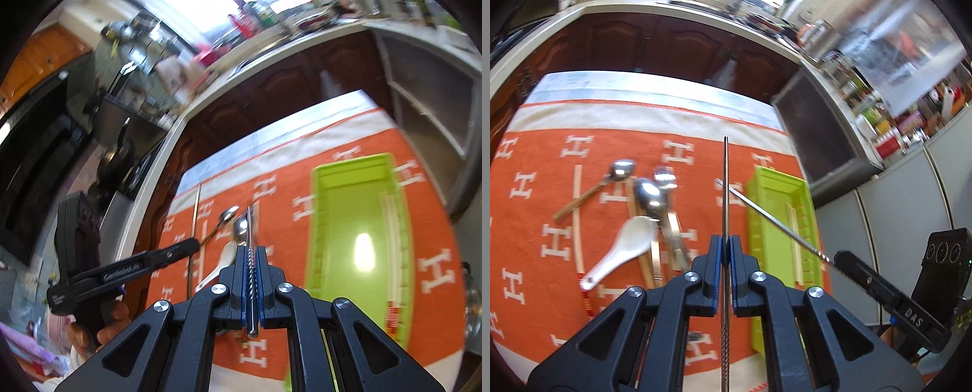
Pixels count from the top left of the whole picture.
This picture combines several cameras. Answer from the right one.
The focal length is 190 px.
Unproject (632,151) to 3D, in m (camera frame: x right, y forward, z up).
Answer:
(-0.144, 0.257, 0.059)

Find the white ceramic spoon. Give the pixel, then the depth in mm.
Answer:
(625,244), 191 mm

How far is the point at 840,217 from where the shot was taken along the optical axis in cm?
63.3

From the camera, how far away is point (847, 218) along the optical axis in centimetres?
60.5

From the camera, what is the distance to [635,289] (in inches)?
2.59

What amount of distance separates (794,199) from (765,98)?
877 millimetres

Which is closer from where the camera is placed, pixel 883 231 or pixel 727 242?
pixel 727 242

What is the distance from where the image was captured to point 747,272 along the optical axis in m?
0.084

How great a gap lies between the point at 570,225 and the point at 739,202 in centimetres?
26.1

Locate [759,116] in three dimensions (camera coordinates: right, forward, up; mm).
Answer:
(88, 456, 190)

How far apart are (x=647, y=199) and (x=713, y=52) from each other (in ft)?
2.607

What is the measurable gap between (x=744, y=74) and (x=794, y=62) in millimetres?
284

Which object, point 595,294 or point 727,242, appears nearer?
point 727,242

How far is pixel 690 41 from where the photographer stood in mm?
608

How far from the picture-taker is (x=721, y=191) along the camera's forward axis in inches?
11.68

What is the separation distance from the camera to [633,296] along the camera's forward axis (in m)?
0.062

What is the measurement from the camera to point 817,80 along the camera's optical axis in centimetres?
67.0

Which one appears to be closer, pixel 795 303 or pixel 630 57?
pixel 795 303

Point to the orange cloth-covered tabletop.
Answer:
(535, 211)
